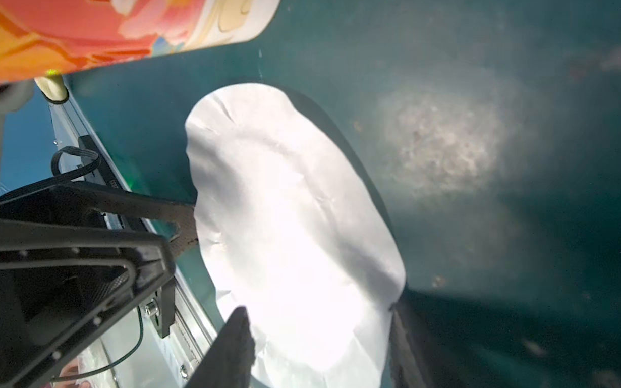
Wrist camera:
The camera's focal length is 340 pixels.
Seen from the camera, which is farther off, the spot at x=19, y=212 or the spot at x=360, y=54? The spot at x=19, y=212
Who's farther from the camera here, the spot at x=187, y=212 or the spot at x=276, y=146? The spot at x=187, y=212
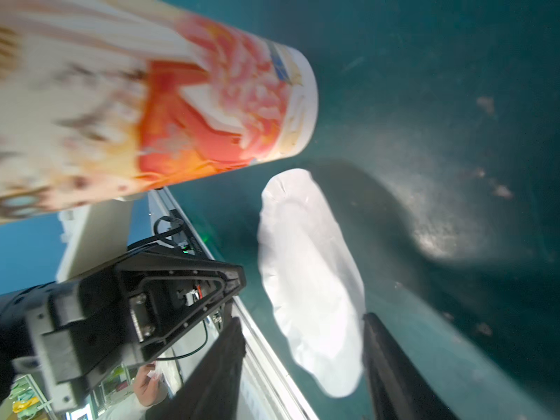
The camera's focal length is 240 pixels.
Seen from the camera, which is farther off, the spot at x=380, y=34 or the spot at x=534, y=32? The spot at x=380, y=34
